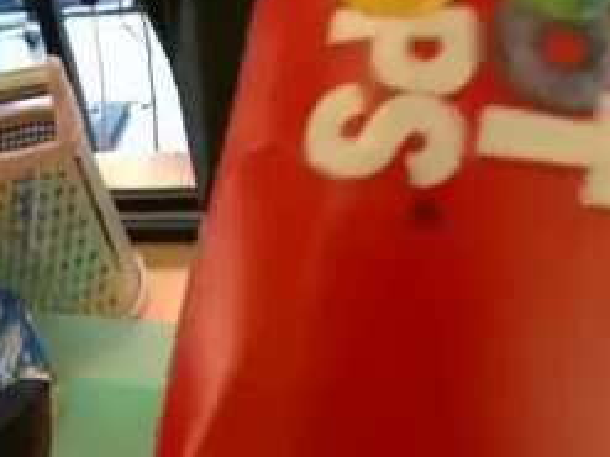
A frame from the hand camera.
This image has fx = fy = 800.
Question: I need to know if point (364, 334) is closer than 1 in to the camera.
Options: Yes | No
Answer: No

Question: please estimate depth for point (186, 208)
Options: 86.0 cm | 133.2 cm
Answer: 86.0 cm

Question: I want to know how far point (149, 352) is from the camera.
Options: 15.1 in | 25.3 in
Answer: 25.3 in

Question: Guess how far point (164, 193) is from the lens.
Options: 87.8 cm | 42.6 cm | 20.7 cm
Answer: 87.8 cm

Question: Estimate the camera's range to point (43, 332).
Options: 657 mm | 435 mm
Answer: 657 mm

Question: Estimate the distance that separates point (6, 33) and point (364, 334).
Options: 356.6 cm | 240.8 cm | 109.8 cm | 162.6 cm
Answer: 356.6 cm

